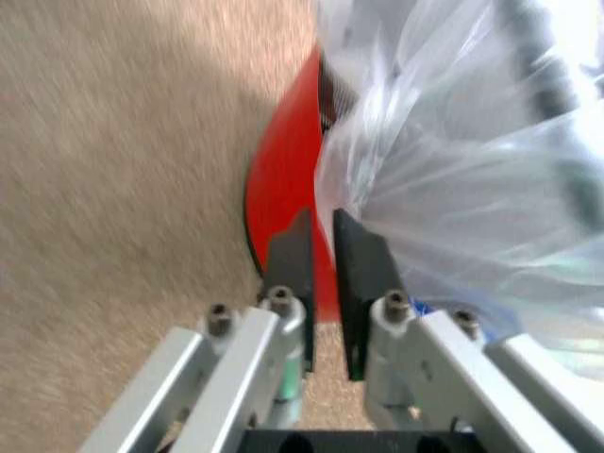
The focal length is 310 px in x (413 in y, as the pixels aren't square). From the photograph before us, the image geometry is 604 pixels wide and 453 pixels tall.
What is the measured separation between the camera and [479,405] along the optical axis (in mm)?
60

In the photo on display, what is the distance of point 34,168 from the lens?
0.789ft

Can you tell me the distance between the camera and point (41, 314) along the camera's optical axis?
0.728 ft

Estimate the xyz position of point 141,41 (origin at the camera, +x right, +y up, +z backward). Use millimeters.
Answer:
(-161, 146, -310)

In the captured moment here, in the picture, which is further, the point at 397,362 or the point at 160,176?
the point at 160,176

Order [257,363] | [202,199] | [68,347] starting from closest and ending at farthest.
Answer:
[257,363] < [68,347] < [202,199]

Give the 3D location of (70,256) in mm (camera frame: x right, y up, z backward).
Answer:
(-180, -15, -239)

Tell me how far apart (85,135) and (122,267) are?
9.4 centimetres

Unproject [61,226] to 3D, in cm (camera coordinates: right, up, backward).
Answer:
(-18.8, 0.3, -24.1)

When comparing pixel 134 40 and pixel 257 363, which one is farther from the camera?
pixel 134 40

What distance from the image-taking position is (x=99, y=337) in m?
0.236

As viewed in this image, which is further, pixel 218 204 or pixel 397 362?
pixel 218 204

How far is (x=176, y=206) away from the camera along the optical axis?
29.0cm

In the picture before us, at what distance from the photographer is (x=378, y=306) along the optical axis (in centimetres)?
9.3

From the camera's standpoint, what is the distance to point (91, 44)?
28.4cm

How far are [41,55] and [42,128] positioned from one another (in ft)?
0.174

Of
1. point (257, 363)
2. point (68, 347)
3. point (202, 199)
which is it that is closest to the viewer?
point (257, 363)

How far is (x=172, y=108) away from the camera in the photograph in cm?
31.0

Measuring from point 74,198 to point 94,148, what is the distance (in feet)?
0.126

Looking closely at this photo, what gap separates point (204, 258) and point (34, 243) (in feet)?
0.416

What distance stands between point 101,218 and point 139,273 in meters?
0.046

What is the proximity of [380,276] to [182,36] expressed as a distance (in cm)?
32.9

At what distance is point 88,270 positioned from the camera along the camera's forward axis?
24.3cm
